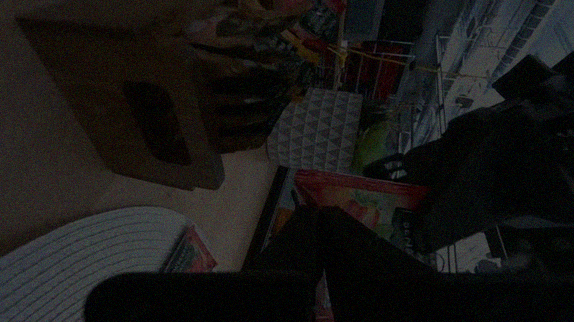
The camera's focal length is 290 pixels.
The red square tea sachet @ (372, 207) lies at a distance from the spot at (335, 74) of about 223 centimetres.
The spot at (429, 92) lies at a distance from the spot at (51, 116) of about 540 centimetres.
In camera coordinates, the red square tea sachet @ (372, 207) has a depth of 12 centimetres.
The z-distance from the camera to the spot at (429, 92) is 478 centimetres.
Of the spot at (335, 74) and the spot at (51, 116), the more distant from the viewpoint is the spot at (335, 74).
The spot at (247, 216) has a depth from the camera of 40 centimetres.
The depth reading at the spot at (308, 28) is 21 centimetres.
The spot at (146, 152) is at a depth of 13 centimetres.
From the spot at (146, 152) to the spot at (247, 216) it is 29 centimetres.
